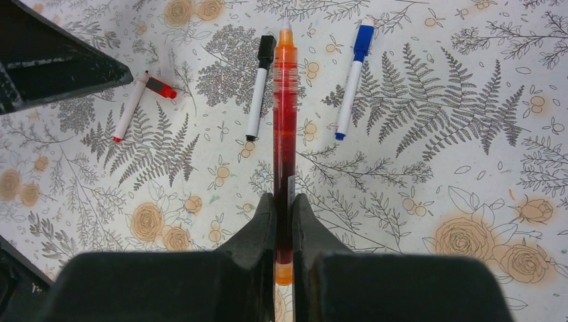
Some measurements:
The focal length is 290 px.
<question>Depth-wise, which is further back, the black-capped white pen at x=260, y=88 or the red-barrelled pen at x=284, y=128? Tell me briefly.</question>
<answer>Probably the black-capped white pen.</answer>
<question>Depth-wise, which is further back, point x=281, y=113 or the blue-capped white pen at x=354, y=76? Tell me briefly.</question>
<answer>Probably the blue-capped white pen at x=354, y=76.</answer>
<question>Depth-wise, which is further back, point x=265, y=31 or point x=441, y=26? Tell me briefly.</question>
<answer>Probably point x=265, y=31.</answer>
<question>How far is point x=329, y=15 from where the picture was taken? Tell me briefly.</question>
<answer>10.9 inches from the camera.</answer>
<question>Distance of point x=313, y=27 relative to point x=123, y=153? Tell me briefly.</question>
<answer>approx 9.5 inches</answer>
